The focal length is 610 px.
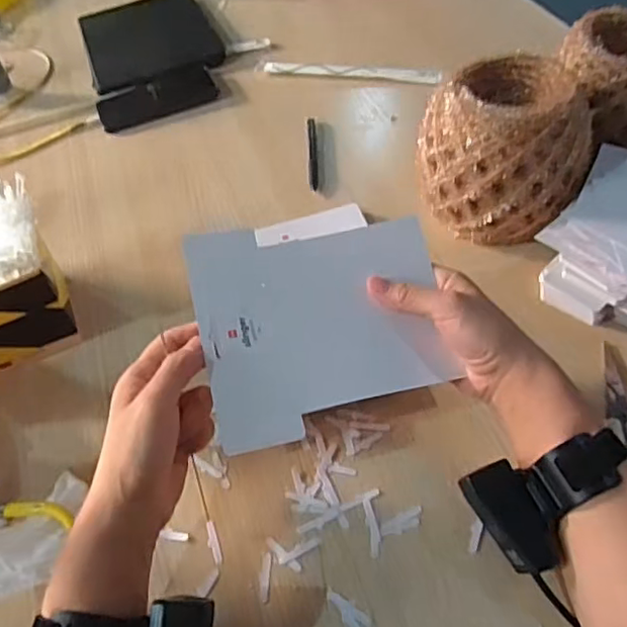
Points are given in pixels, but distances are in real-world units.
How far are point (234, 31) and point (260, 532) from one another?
773 millimetres

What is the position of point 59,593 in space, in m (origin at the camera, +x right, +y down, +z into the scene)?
(-0.144, 0.159, 0.345)

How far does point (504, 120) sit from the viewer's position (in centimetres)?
50.5

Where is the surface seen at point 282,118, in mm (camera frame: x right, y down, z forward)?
(-39, -247, 773)

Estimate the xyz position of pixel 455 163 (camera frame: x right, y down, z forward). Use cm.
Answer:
(12.6, -13.4, 54.1)

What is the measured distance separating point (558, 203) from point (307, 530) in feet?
1.197

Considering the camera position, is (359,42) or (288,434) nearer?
(288,434)

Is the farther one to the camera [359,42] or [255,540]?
[359,42]

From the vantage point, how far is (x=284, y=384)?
0.416 m

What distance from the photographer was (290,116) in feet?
2.528

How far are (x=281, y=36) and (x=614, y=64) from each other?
51.5 centimetres

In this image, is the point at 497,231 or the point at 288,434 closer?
the point at 288,434

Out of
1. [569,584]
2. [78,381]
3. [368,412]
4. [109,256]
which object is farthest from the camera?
[109,256]

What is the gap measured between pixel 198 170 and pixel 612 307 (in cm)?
47.1

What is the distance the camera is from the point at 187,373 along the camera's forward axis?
1.315 ft

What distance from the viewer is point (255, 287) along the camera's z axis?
1.452ft

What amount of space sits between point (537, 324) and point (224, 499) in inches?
12.19

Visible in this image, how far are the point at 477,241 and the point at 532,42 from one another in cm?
35.0

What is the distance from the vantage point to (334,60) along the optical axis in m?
0.866

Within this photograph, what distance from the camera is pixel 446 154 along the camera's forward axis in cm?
54.5

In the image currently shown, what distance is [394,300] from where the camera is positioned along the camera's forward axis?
438 mm

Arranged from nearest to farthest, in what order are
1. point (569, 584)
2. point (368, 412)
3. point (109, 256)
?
point (569, 584) → point (368, 412) → point (109, 256)

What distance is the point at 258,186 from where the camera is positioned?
69.8 cm
